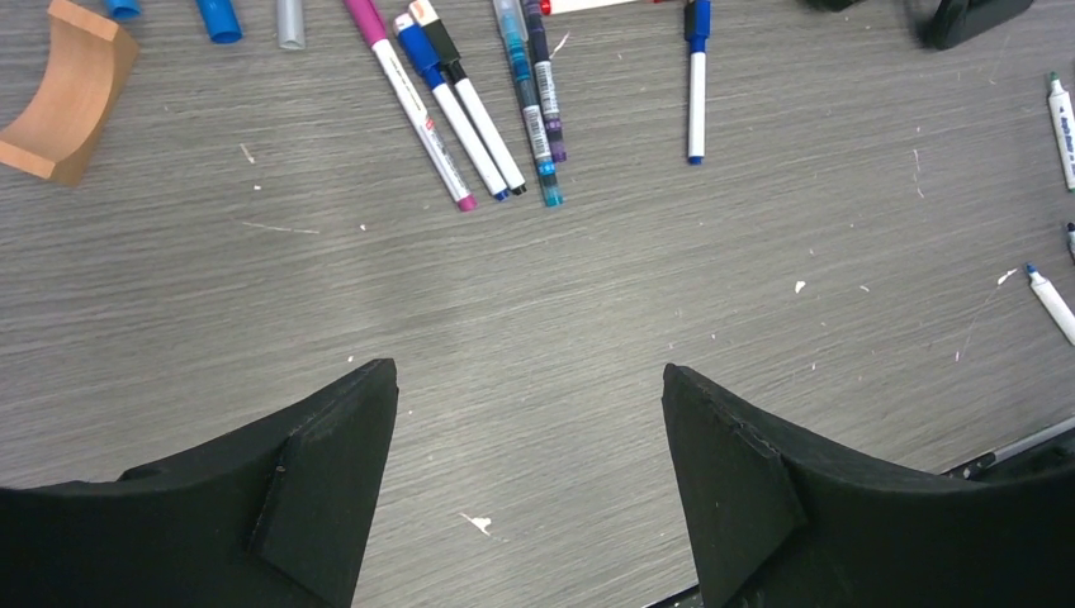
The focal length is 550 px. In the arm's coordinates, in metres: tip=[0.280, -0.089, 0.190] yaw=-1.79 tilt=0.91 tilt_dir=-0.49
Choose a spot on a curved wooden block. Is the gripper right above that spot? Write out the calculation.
Curved wooden block: pixel (50, 138)
Going straight down, the gripper lands at: (432, 336)
Offset right in the image ≈ -0.172 m
Offset up in the image ≈ 0.092 m
Image right, in the arm's axes = (cos(yaw), sin(yaw)) = (cos(-1.79), sin(-1.79)) = (-0.217, -0.976)
Image up, in the arm's axes = (-sin(yaw), cos(yaw)) = (0.976, -0.217)
Move = offset right · image right + offset up · image up = -0.172 · (-0.217, -0.976) + 0.092 · (0.976, -0.217) = (0.127, 0.148) m
Goal = tip + move = (0.280, -0.089) + (0.127, 0.148) = (0.407, 0.059) m
Distance to move = √(0.127² + 0.148²) = 0.195 m
Lined up (within 0.02 m)? 0.195 ≥ 0.02, so no
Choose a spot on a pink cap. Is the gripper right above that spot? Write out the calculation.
Pink cap: pixel (374, 25)
Going straight down, the gripper lands at: (432, 336)
Offset right in the image ≈ -0.034 m
Offset up in the image ≈ 0.166 m
Image right, in the arm's axes = (cos(yaw), sin(yaw)) = (cos(-1.79), sin(-1.79)) = (-0.217, -0.976)
Image up, in the arm's axes = (-sin(yaw), cos(yaw)) = (0.976, -0.217)
Move = offset right · image right + offset up · image up = -0.034 · (-0.217, -0.976) + 0.166 · (0.976, -0.217) = (0.169, -0.003) m
Goal = tip + move = (0.280, -0.089) + (0.169, -0.003) = (0.449, -0.092) m
Distance to move = √(0.169² + (-0.003)²) = 0.169 m
Lined up (within 0.02 m)? 0.169 ≥ 0.02, so no
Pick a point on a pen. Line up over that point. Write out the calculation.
Pen: pixel (412, 100)
Going straight down, the gripper lands at: (432, 336)
Offset right in the image ≈ -0.014 m
Offset up in the image ≈ 0.129 m
Image right, in the arm's axes = (cos(yaw), sin(yaw)) = (cos(-1.79), sin(-1.79)) = (-0.217, -0.976)
Image up, in the arm's axes = (-sin(yaw), cos(yaw)) = (0.976, -0.217)
Move = offset right · image right + offset up · image up = -0.014 · (-0.217, -0.976) + 0.129 · (0.976, -0.217) = (0.129, -0.014) m
Goal = tip + move = (0.280, -0.089) + (0.129, -0.014) = (0.409, -0.103) m
Distance to move = √(0.129² + (-0.014)²) = 0.130 m
Lined up to begin with (within 0.02 m)? 0.130 ≥ 0.02, so no
